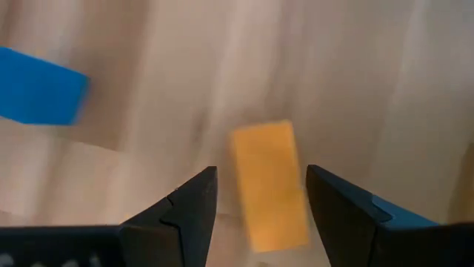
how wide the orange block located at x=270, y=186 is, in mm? Approx. 30 mm.
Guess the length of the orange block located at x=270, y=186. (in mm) Approx. 62 mm.
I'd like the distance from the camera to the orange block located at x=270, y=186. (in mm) Approx. 115 mm.
